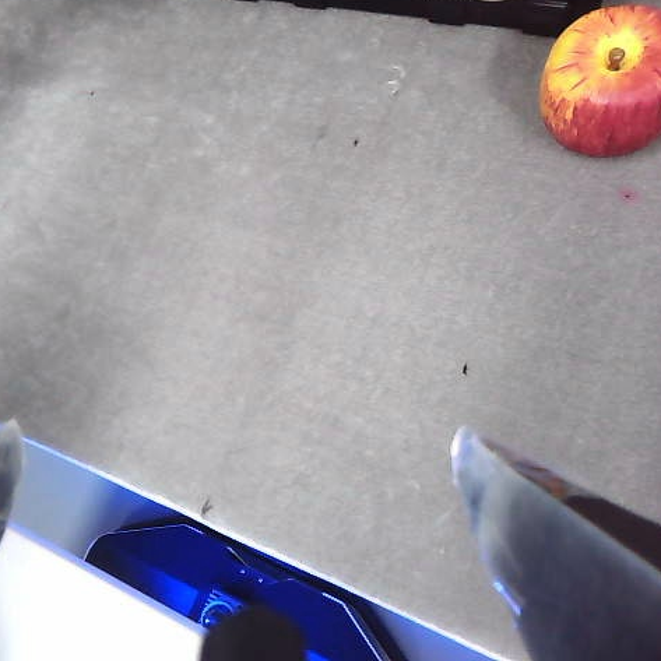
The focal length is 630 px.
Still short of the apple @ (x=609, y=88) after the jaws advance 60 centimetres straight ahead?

no

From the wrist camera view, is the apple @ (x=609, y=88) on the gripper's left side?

no

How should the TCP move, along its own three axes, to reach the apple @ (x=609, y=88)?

19.2 centimetres to the right / 6.7 centimetres up / 23.7 centimetres forward

